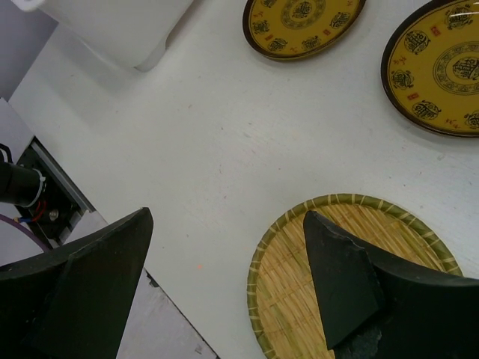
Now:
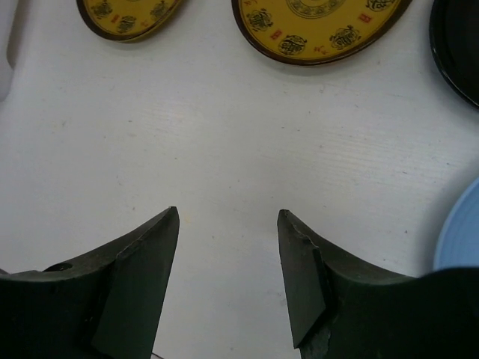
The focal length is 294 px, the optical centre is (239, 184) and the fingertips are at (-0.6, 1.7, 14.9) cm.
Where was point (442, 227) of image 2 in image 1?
out of view
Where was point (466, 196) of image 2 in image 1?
out of view
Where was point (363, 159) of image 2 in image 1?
[460, 233]
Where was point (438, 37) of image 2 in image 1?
out of view
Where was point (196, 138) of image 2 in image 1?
[304, 158]
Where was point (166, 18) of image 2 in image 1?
[316, 52]
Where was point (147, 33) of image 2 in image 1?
[294, 58]
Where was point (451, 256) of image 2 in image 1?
out of view
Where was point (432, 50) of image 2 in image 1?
out of view
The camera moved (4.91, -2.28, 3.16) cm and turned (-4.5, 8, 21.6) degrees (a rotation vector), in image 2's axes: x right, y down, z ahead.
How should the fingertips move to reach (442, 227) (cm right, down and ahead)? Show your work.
In image 1: out of view, so can't triangulate
Depth by eye ≈ 20.0 cm
Right of the camera ≈ 14.0 cm
Down from the camera ≈ 3.0 cm
From the fingertips = (right, down, depth) − fingertips = (14.0, 3.0, 20.0) − (-0.6, 1.7, 14.9) = (14.6, 1.3, 5.1) cm
Between the fingers? no
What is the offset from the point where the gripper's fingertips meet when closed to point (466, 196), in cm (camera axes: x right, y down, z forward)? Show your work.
In image 1: out of view, so can't triangulate
Depth by eye ≈ 19.3 cm
Right of the camera ≈ 15.1 cm
Down from the camera ≈ 0.8 cm
From the fingertips = (right, down, depth) − fingertips = (15.1, 0.8, 19.3) − (-0.6, 1.7, 14.9) = (15.7, -0.9, 4.4) cm
Between the fingers? no
